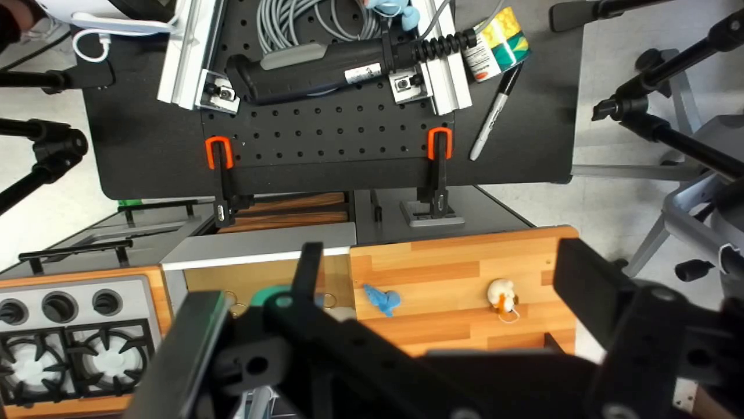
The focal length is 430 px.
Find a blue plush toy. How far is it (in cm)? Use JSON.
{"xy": [386, 300], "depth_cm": 73.1}
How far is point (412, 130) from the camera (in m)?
0.557
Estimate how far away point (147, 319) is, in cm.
75.7
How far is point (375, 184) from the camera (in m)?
0.578
